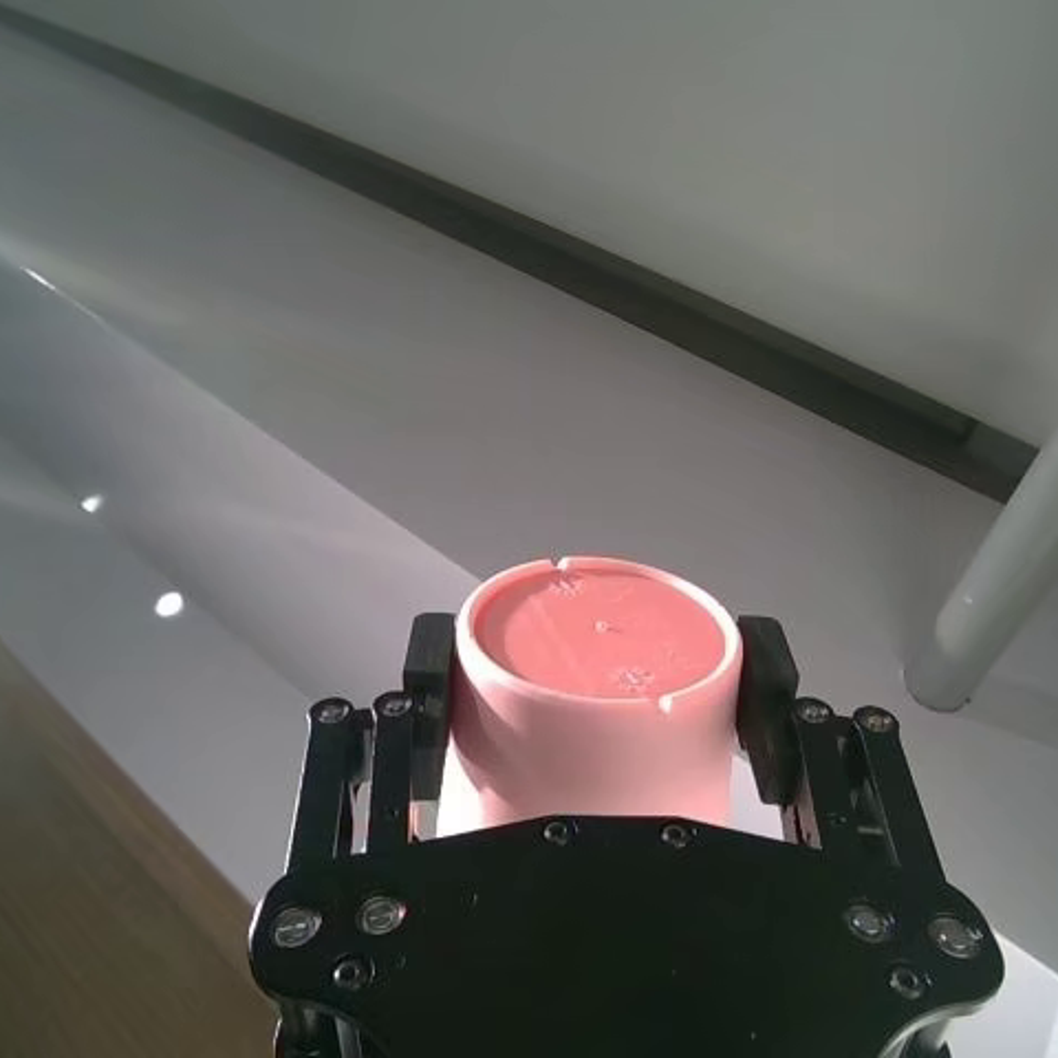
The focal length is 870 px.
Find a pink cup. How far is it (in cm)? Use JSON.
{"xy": [598, 662], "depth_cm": 15.9}
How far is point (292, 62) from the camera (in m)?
1.020
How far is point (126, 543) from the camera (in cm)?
138.6
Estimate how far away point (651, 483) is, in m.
0.762
